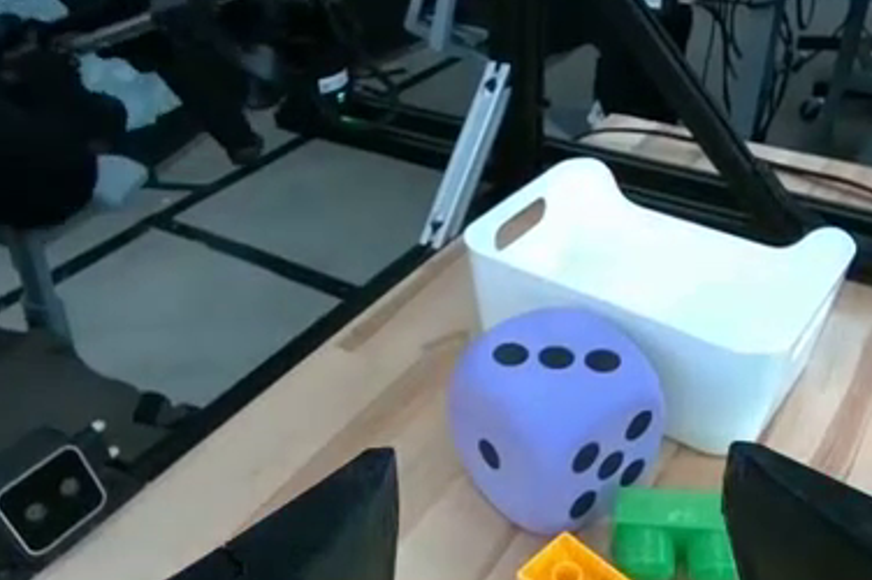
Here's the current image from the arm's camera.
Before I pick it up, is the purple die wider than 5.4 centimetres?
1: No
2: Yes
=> 2: Yes
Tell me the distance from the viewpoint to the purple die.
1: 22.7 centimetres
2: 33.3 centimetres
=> 2: 33.3 centimetres
